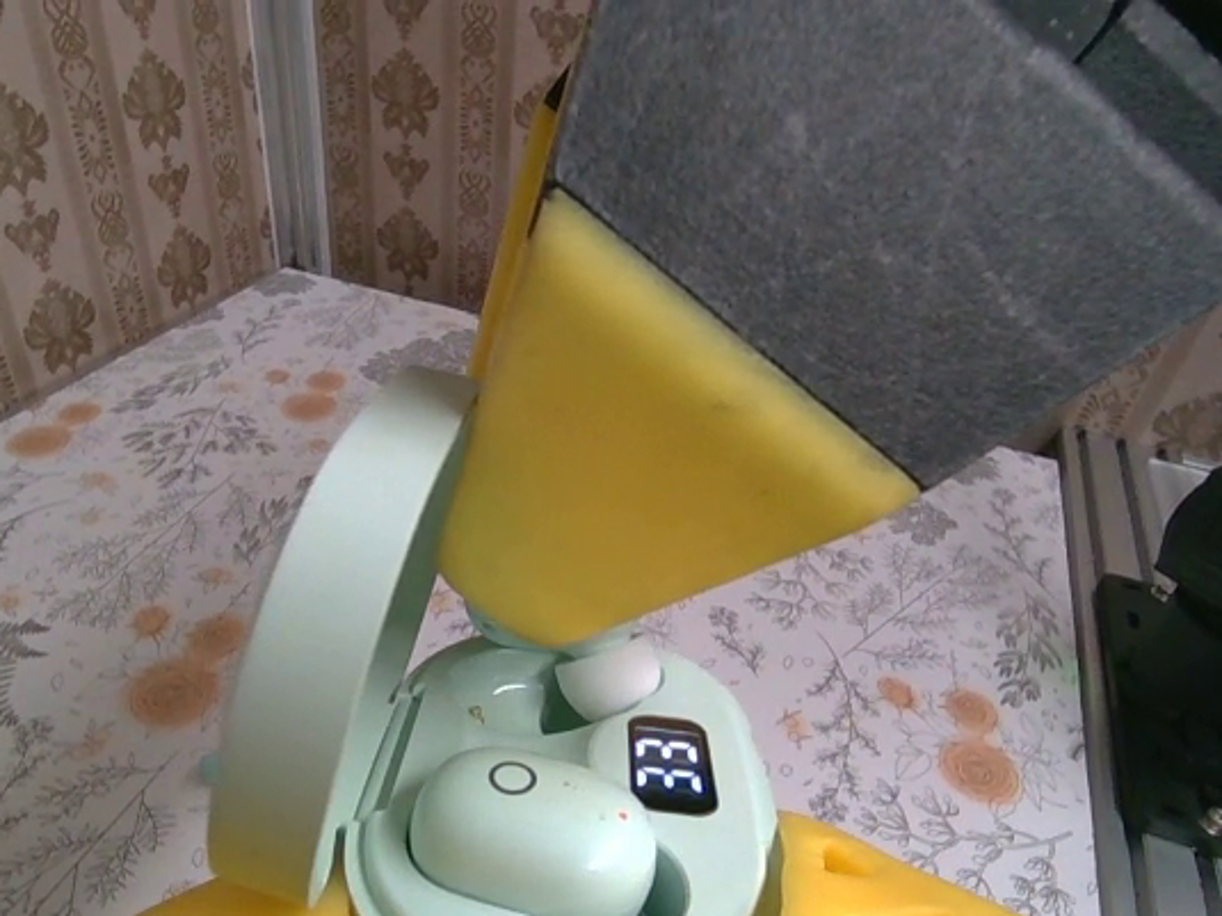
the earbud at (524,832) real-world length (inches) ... 0.8
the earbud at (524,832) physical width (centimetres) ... 1.3
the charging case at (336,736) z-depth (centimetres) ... 6.5
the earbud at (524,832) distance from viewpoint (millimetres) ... 71
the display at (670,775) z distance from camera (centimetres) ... 8.7
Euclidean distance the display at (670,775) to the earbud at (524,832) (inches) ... 0.8
